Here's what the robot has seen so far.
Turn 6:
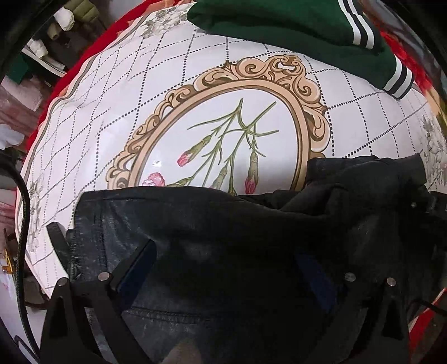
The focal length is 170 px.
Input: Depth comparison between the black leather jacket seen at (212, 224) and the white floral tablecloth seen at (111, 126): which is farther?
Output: The white floral tablecloth, by depth.
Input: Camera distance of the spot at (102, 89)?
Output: Close to 7.3 in.
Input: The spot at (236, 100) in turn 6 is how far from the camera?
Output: I'd say 5.7 in.
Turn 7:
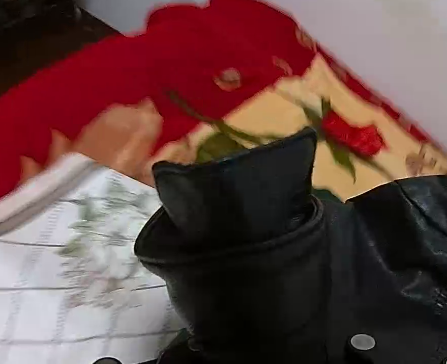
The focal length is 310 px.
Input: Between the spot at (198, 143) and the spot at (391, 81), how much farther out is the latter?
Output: Around 8.8 in deeper.
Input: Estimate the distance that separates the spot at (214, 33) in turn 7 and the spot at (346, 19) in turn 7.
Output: The distance is about 13.5 in.
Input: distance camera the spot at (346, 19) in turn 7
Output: Close to 26.7 in.
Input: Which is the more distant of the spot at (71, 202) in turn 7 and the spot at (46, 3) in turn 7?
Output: Farther: the spot at (46, 3) in turn 7
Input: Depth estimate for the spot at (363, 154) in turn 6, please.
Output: It's roughly 4.8 in from the lens.
